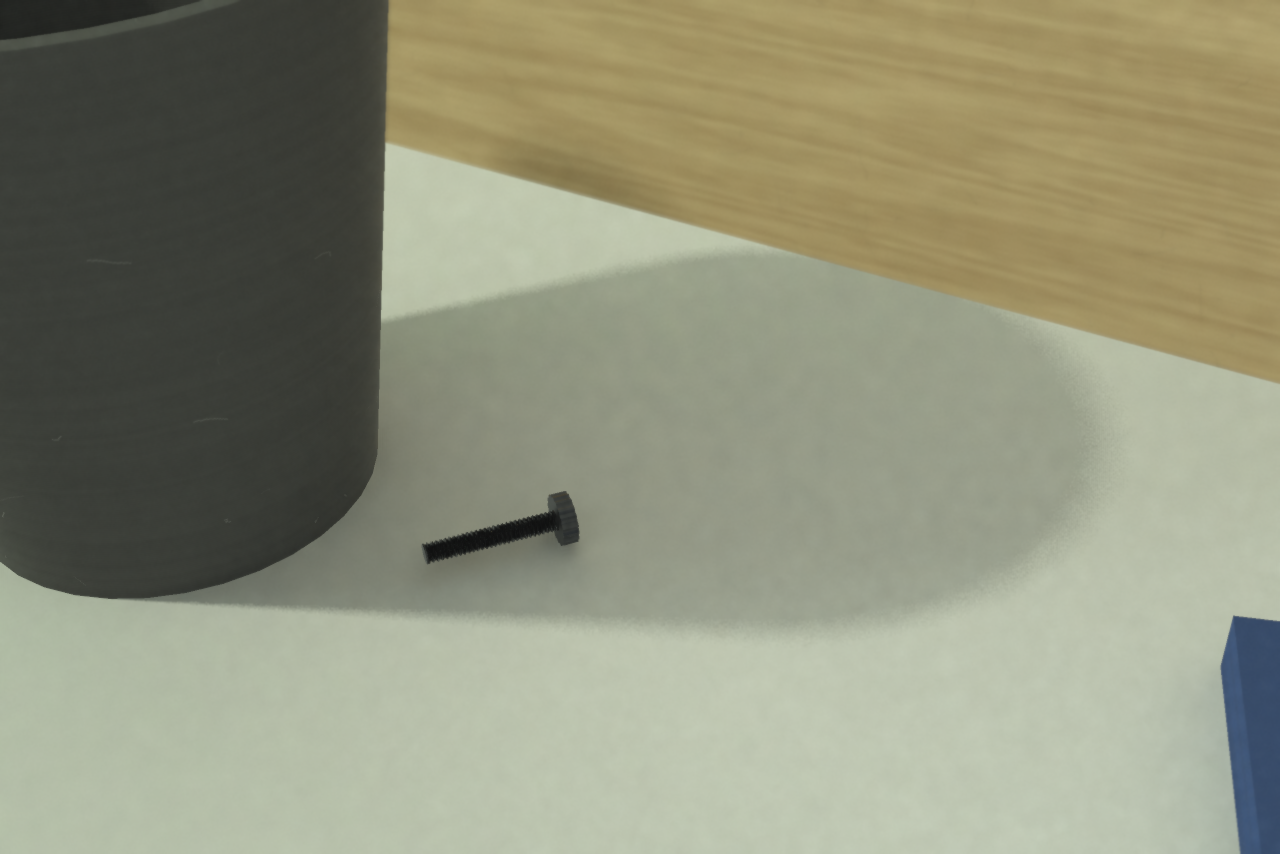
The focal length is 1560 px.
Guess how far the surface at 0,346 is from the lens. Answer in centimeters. 17.6 centimeters.
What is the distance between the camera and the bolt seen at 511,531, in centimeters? 20.9 centimeters.
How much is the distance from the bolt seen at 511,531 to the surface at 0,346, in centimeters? 6.8 centimeters.
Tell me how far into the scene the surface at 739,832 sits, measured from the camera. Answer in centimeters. 17.2 centimeters.
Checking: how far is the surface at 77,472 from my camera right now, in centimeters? 19.0 centimeters.
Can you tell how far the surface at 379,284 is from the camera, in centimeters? 21.2 centimeters.
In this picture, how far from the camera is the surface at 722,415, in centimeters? 23.6 centimeters.
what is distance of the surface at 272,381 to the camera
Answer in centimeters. 19.2 centimeters.
